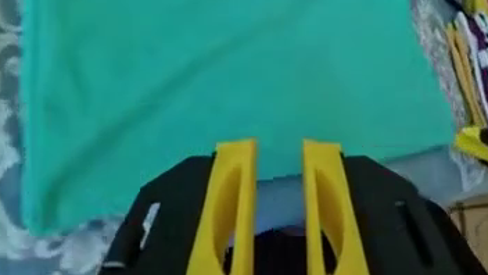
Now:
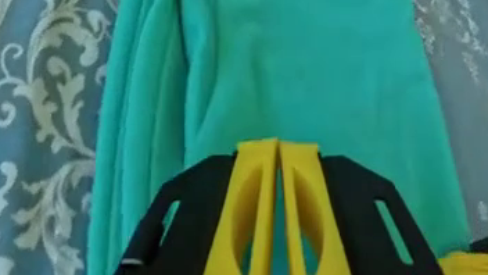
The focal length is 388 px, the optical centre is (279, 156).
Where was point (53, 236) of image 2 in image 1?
out of view
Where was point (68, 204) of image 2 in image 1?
out of view
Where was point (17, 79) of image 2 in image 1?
out of view
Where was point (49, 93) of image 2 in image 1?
out of view
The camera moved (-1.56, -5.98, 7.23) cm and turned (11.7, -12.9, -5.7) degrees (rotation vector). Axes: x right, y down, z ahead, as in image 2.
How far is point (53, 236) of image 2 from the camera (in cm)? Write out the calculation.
Match in image 1: out of view, so can't triangulate
Depth by eye ≈ 20.8 cm
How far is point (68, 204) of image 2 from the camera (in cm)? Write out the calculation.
Match in image 1: out of view, so can't triangulate
Depth by eye ≈ 22.0 cm
